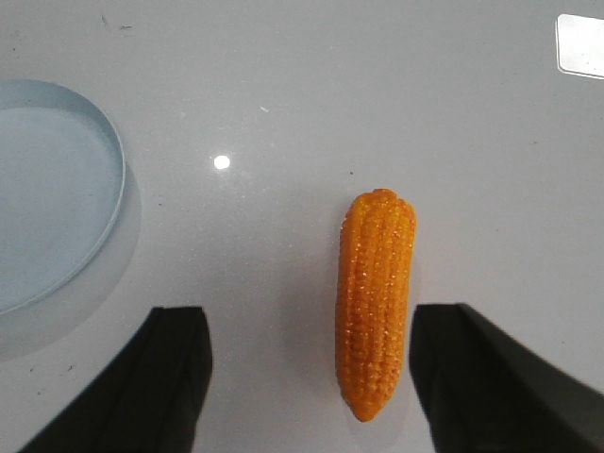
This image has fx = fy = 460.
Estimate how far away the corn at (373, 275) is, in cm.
27.4
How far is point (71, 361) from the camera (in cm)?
29.0
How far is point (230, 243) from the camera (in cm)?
32.4
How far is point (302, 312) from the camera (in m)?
0.305
